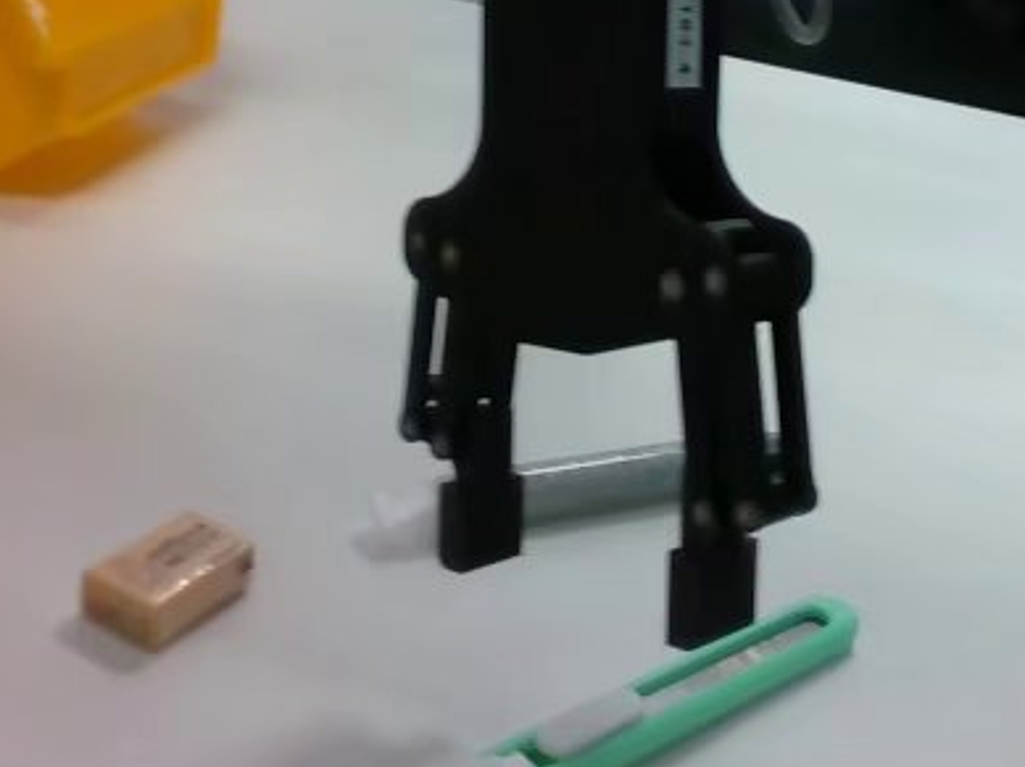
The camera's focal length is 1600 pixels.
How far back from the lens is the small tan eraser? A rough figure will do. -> 35 centimetres.
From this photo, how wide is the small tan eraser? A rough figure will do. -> 2 centimetres.
